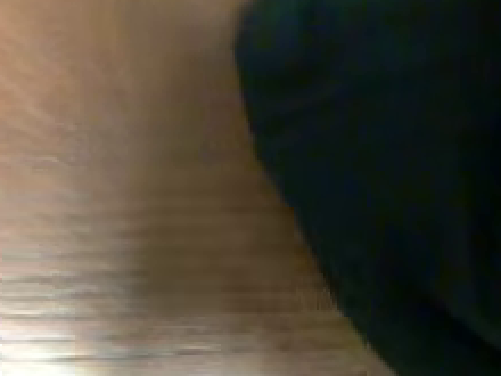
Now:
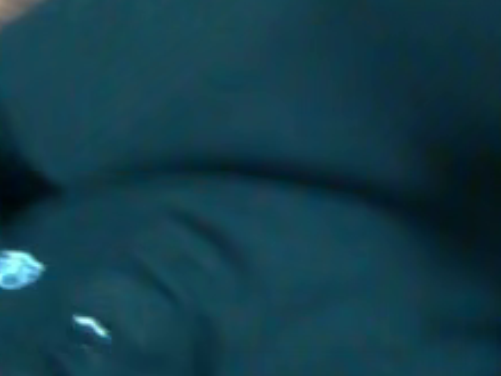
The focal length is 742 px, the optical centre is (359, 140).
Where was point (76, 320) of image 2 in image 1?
out of view
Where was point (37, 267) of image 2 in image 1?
out of view
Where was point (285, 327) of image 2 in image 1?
out of view
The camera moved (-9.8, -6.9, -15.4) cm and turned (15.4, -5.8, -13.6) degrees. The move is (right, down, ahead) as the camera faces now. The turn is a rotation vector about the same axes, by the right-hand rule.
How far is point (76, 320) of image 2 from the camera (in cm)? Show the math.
In image 1: out of view, so can't triangulate
Depth ≈ 29.1 cm
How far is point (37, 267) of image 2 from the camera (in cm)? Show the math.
In image 1: out of view, so can't triangulate
Depth ≈ 29.5 cm
